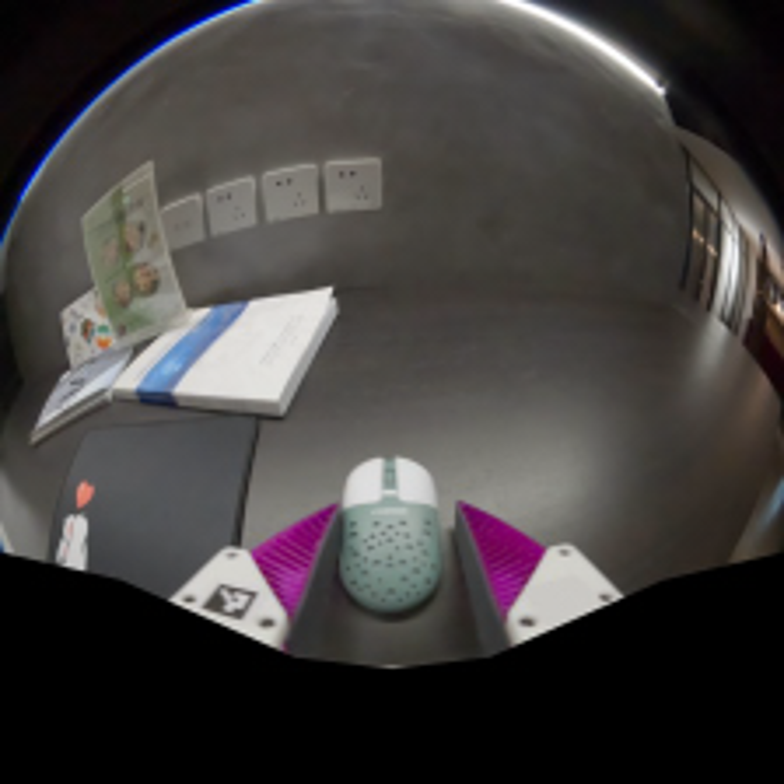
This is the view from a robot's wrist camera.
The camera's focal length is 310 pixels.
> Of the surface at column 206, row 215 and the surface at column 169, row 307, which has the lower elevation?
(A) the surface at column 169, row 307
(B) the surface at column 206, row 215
A
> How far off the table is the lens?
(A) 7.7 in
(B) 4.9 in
A
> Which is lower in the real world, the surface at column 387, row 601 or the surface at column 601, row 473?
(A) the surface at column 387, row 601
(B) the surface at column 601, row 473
B
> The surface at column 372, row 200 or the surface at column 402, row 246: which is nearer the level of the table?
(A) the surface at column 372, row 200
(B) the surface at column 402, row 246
B
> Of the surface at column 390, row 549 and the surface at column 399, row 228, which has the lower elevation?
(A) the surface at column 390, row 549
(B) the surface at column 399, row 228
A
